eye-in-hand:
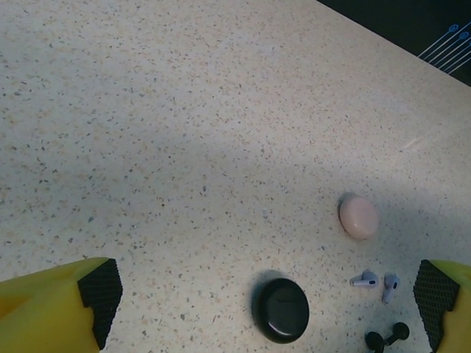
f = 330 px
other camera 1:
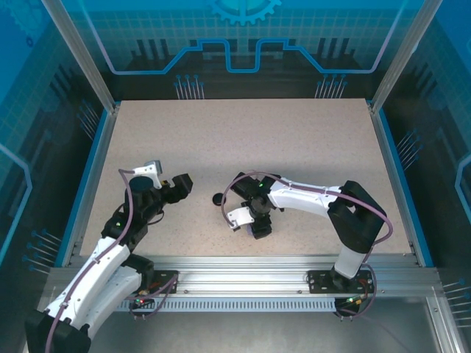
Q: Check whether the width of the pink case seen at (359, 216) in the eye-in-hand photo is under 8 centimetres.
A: Yes.
